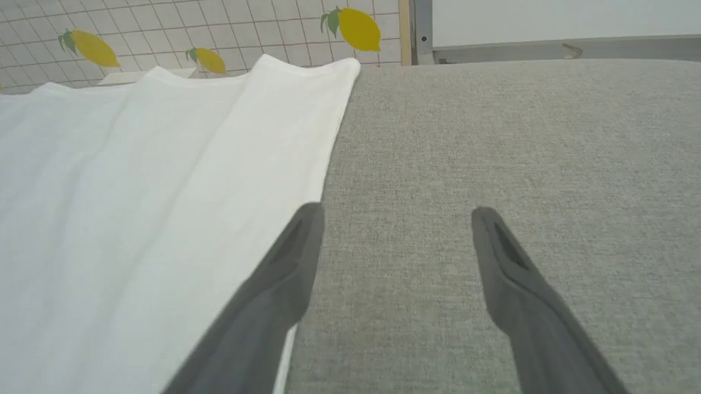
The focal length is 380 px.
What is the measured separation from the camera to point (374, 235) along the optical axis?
162 mm

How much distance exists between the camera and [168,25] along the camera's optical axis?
0.80 meters

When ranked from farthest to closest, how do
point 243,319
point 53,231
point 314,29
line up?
point 314,29
point 53,231
point 243,319

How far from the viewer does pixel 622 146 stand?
0.18 m

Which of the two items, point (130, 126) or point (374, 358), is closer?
point (374, 358)

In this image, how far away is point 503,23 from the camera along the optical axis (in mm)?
860

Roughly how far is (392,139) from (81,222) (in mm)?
162

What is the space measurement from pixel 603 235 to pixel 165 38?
2.979 ft

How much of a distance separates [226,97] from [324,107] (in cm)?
7.9

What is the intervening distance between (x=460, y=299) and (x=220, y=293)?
0.09 m

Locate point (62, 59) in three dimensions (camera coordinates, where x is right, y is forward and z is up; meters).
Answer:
(-0.659, 0.887, 0.317)

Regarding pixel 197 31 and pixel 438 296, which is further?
pixel 197 31

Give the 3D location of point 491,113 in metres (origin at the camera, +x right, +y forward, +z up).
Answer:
(0.087, 0.223, 0.051)

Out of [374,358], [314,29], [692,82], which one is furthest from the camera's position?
[314,29]

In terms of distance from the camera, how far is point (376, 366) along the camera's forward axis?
12.4cm

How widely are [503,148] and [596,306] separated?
94mm

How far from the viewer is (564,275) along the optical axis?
0.446 ft

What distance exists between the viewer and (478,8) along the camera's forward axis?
0.84 meters

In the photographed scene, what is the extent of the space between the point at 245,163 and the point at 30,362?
0.12m

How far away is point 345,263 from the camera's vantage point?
15.5 centimetres

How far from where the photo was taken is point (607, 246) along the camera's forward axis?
142 mm

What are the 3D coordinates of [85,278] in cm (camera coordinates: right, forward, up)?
(-11.1, 16.7, -3.4)

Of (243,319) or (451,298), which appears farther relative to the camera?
(451,298)
